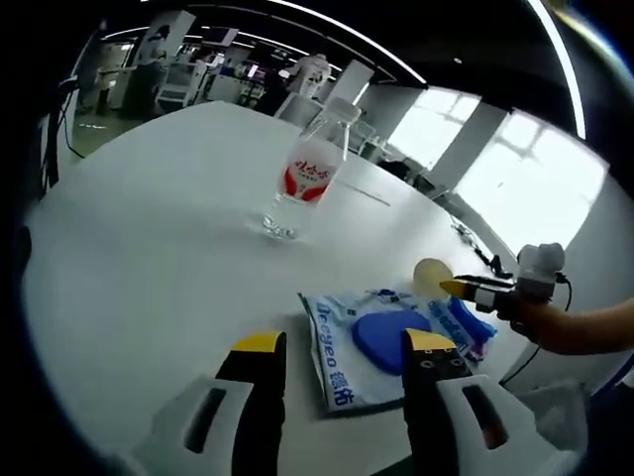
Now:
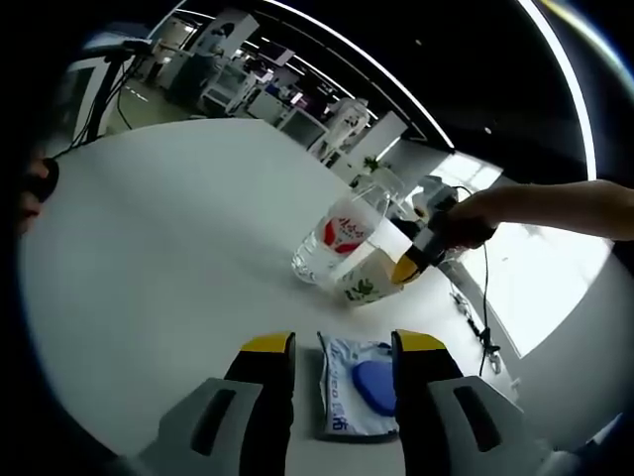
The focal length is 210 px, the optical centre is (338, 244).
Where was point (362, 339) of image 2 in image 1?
[356, 289]
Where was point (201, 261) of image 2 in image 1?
[165, 252]
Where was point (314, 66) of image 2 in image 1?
[262, 37]
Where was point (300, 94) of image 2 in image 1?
[256, 66]
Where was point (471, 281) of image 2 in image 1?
[471, 211]
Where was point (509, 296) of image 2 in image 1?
[512, 221]
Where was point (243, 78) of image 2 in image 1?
[192, 69]
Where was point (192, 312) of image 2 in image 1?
[163, 307]
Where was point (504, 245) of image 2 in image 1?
[497, 170]
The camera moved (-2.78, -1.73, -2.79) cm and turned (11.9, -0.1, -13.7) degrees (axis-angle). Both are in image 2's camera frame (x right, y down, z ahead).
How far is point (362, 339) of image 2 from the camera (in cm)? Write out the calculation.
In image 1: (356, 289)
Lens distortion: too large to triangulate
Depth by eye ≈ 26.9 cm
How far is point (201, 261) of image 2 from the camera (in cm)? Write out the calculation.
In image 1: (165, 252)
Lens distortion: too large to triangulate
Depth by eye ≈ 17.4 cm
